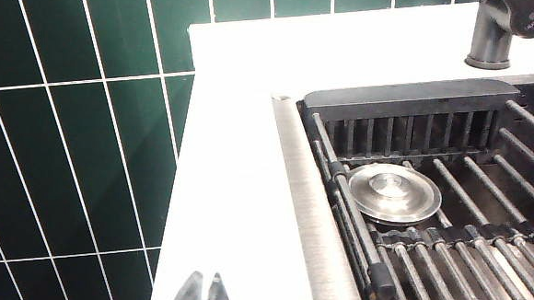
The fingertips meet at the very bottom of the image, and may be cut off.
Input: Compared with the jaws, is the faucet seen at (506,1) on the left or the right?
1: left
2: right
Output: 2
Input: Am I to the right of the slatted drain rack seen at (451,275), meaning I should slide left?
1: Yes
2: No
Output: 2
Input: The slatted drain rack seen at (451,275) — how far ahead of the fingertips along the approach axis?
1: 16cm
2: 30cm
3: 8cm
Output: 1
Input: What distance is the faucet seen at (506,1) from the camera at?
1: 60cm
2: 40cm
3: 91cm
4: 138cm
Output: 2
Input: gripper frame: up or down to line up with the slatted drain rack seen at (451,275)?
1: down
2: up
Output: 1
